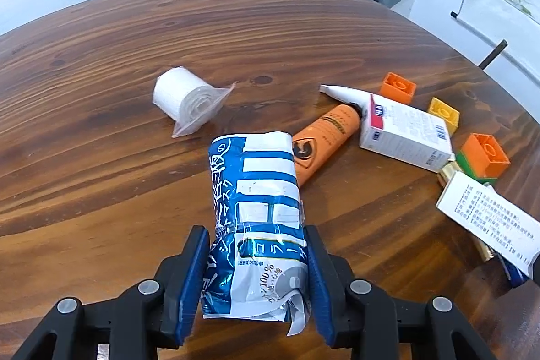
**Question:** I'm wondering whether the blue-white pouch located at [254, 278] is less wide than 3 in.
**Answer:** yes

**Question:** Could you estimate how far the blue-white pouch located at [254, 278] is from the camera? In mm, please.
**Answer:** ~94 mm

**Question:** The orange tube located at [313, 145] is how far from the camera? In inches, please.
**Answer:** ~7.3 in

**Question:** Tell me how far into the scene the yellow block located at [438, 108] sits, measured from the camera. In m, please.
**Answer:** ~0.228 m

